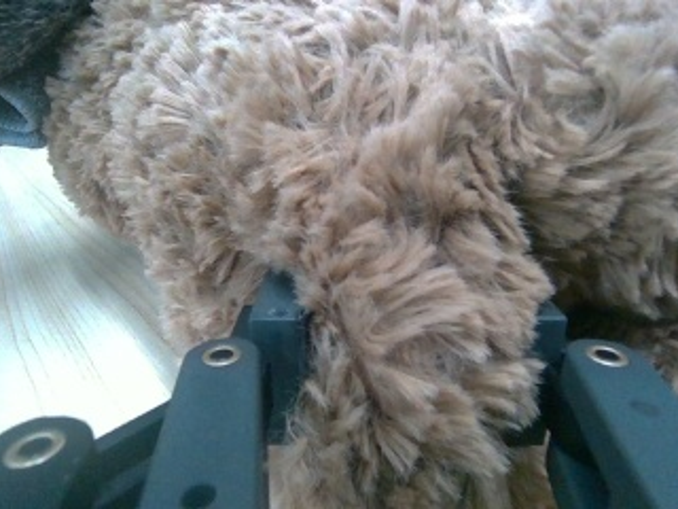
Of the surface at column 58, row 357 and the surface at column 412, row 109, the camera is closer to the surface at column 412, row 109.
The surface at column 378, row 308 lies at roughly 7.3 centimetres from the camera.
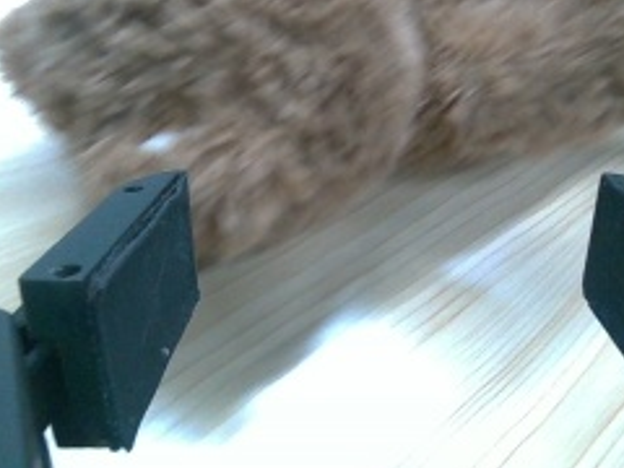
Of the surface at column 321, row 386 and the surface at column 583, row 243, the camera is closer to the surface at column 321, row 386.
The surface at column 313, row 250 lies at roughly 23.3 centimetres from the camera.
